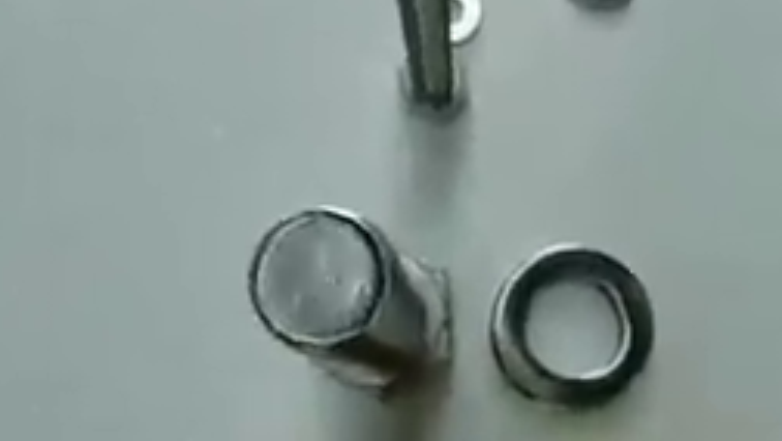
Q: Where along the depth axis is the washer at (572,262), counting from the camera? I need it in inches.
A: 5.7 in
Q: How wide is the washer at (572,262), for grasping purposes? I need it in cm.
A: 3.6 cm
